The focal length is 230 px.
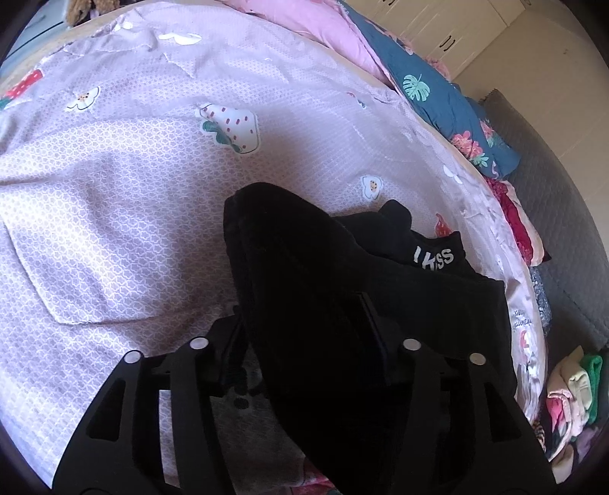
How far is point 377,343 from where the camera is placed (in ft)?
0.27

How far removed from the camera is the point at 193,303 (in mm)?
107

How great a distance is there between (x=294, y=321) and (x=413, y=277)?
0.433ft

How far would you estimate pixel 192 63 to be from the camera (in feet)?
0.62

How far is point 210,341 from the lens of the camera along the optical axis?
0.259 feet

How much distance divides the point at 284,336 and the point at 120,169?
133 mm

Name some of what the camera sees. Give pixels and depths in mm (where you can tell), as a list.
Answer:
- grey couch (552, 190)
- blue floral quilt (449, 106): 696 mm
- pink patterned bedspread (152, 159): 118 mm

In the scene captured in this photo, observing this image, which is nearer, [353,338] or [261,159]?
[353,338]

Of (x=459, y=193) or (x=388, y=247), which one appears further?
(x=459, y=193)

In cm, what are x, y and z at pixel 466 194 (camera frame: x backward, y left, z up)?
(-45.2, -38.6, 11.6)

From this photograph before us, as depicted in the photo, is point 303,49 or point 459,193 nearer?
point 303,49

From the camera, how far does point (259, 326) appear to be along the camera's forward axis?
3.46 inches

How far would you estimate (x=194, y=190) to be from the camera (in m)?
0.13

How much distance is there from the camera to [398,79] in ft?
2.24

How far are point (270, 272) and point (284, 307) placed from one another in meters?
0.02

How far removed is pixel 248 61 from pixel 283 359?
339 millimetres

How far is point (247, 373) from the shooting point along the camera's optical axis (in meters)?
0.11

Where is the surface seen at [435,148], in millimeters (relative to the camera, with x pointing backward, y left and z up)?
(-469, -316, 228)
